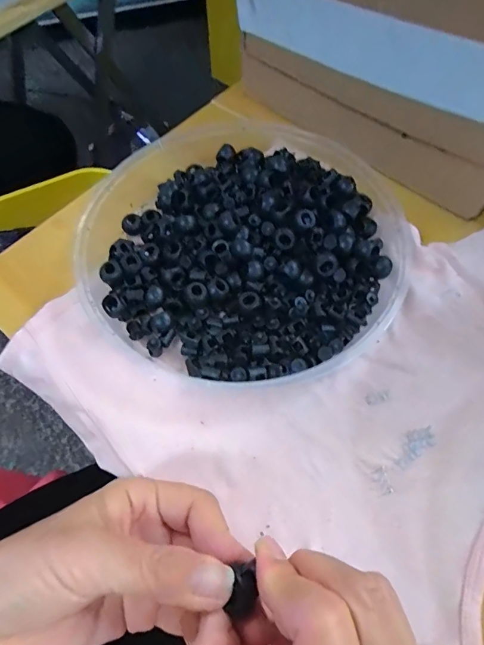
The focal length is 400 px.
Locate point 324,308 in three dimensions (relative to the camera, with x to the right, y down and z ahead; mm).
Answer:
(58, -10, 278)

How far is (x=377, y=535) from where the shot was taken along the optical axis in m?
0.227

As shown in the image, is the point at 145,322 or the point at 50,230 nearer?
the point at 145,322

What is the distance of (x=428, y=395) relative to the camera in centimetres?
26.4

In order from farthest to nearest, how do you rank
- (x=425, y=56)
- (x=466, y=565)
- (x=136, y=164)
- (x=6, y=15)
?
(x=6, y=15) → (x=136, y=164) → (x=425, y=56) → (x=466, y=565)

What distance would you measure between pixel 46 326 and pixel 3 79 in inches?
39.59

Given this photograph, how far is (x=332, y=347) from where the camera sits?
0.861 ft

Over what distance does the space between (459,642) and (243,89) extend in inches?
18.59

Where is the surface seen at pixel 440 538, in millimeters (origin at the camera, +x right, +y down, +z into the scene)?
(113, 123, 226)

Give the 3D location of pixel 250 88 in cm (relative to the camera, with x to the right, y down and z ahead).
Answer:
(0.8, -24.2, 40.9)

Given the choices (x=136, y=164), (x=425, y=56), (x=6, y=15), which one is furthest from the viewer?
(x=6, y=15)

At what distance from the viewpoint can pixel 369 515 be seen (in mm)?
232

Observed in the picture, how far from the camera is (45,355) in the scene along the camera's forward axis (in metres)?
0.283

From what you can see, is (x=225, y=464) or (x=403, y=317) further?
(x=403, y=317)

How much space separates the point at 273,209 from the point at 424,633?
27.0 centimetres

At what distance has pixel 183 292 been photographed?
0.281m

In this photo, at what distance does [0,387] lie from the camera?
31.70 inches

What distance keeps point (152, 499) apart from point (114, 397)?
0.316 feet

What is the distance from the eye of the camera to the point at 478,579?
217 millimetres

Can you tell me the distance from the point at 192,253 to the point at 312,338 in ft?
0.370

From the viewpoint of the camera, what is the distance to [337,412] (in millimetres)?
261

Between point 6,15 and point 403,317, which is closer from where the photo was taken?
point 403,317

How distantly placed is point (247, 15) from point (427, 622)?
45.3cm
